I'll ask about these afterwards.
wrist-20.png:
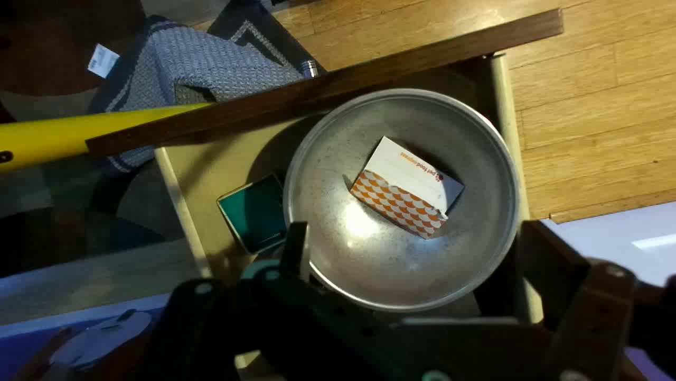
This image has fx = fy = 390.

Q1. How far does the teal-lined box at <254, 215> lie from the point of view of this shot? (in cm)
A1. 41.0cm

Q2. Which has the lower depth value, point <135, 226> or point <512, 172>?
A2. point <512, 172>

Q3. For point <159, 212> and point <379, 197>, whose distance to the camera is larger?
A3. point <159, 212>

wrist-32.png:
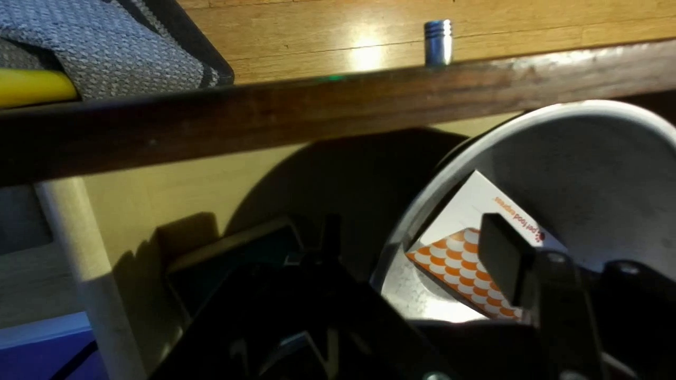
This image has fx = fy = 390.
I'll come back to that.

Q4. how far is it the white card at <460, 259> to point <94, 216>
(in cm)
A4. 19.1cm

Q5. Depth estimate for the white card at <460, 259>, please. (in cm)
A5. 23.7cm

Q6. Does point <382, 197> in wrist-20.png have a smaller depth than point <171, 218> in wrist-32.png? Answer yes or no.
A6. no

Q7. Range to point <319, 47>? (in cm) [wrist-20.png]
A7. 131.8cm

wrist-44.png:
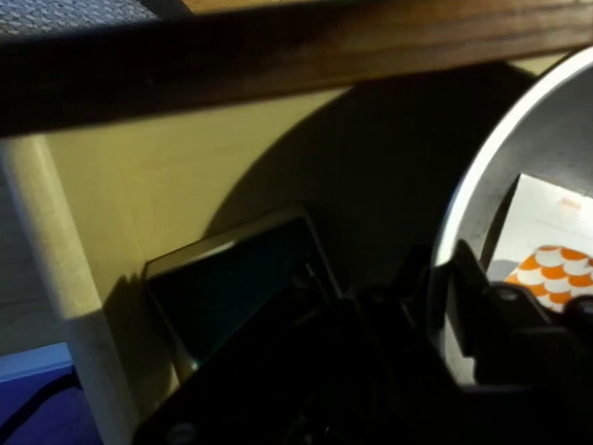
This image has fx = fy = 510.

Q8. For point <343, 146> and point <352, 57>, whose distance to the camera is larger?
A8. point <343, 146>

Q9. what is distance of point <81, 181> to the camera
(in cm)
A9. 15.6cm

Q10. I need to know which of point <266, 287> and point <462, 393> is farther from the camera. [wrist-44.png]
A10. point <266, 287>

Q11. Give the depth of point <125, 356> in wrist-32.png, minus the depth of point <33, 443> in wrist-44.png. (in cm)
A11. -65.3cm

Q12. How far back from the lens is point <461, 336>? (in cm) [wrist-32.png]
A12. 9.1cm

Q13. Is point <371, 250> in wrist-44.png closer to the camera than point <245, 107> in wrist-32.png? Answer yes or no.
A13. no

